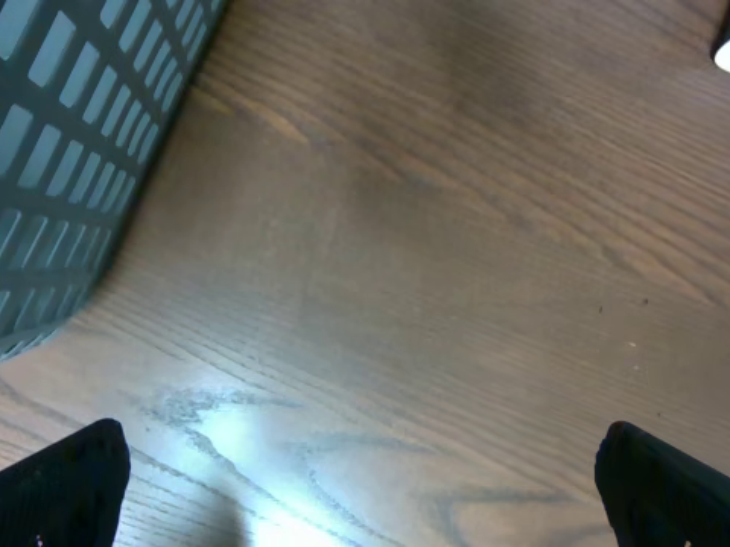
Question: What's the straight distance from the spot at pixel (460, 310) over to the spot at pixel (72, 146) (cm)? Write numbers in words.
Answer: twenty-seven centimetres

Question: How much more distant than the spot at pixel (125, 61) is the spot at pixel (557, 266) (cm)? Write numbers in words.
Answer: sixteen centimetres

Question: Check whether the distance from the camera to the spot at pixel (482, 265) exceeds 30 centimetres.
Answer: yes

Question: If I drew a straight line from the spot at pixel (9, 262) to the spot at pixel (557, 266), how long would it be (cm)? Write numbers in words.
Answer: thirty-five centimetres

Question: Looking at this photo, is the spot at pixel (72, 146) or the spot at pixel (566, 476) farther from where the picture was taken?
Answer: the spot at pixel (566, 476)

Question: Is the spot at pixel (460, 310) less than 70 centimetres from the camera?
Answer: yes

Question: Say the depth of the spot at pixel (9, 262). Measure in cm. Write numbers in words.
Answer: twenty centimetres

